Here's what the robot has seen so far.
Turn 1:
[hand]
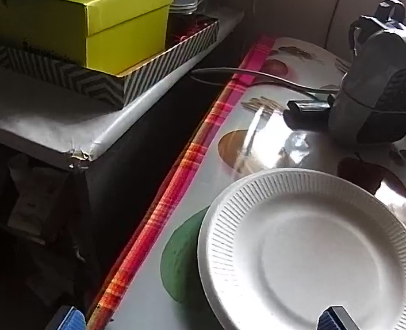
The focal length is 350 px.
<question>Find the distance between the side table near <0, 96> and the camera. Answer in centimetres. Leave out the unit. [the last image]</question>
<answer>34.3</answer>
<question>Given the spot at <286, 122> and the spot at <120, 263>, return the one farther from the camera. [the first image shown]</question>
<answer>spot at <286, 122></answer>
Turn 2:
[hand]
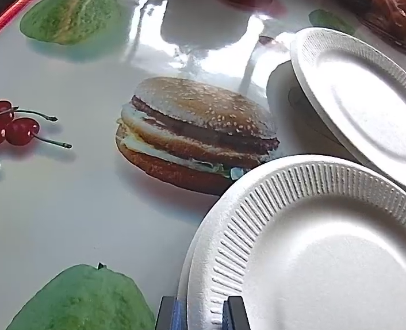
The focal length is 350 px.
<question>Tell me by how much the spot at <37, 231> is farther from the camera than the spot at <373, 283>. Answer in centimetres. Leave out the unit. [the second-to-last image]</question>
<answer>25.8</answer>
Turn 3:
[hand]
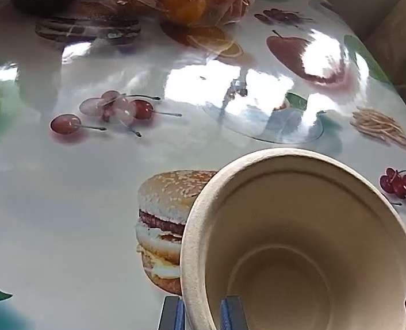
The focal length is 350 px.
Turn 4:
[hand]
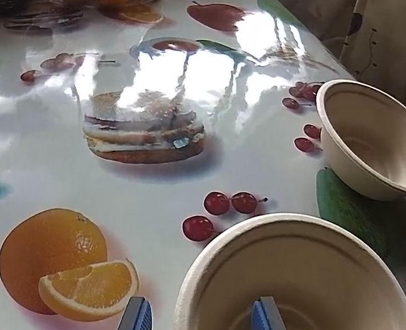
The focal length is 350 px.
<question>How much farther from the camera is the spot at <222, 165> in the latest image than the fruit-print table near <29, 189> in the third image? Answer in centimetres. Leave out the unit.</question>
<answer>8.8</answer>
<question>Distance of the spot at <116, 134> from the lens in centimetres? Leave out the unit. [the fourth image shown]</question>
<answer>25.6</answer>
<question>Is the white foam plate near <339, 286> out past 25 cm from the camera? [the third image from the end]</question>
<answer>no</answer>
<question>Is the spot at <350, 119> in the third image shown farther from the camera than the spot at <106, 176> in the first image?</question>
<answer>no</answer>
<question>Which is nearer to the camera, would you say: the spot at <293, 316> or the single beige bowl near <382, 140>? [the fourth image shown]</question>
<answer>spot at <293, 316></answer>
